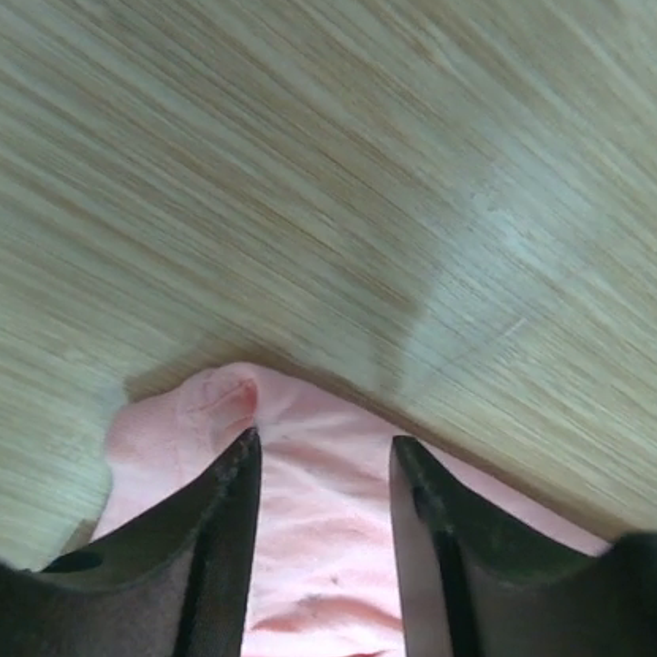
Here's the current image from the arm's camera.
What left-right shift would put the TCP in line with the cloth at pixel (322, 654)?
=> Left: 0.004 meters
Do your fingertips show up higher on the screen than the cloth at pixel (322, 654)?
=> Yes
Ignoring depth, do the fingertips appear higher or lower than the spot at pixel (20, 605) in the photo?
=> Higher
